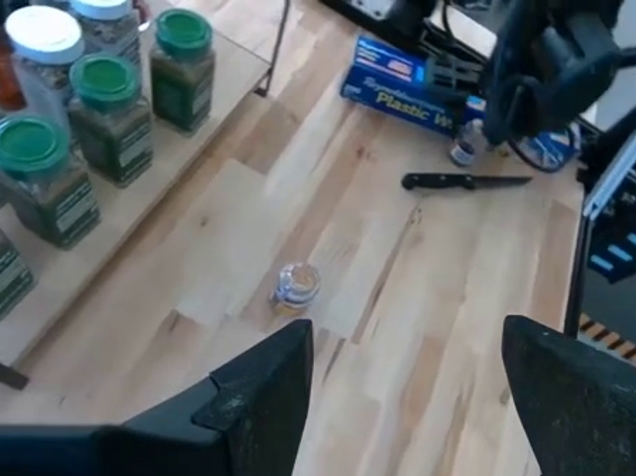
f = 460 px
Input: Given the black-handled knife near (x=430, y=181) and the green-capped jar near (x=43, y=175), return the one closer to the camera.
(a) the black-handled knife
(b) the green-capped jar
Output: (b) the green-capped jar
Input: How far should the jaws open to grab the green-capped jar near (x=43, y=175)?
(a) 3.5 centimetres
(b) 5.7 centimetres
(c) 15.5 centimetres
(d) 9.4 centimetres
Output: (b) 5.7 centimetres
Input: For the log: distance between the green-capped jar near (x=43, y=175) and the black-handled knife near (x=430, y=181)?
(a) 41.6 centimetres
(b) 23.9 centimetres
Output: (a) 41.6 centimetres
